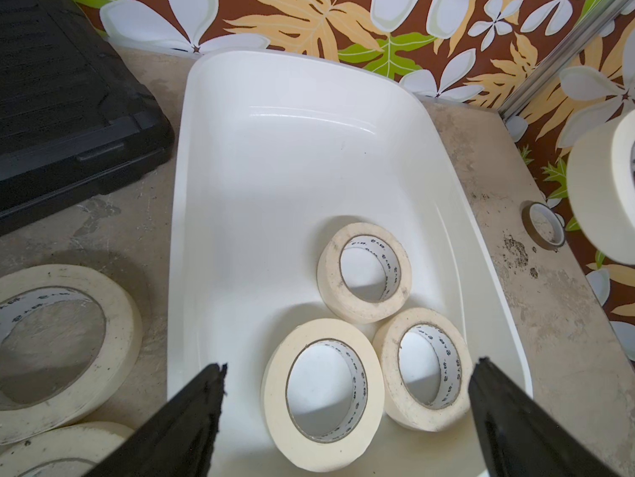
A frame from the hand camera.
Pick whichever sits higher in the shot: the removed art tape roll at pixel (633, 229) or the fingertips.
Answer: the removed art tape roll at pixel (633, 229)
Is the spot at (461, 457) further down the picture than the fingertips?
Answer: yes
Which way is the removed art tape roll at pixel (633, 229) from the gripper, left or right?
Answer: right
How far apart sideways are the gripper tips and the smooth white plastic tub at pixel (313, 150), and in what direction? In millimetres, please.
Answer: 62 mm to the left
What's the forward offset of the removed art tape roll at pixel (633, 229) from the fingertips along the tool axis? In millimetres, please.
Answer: about 116 mm
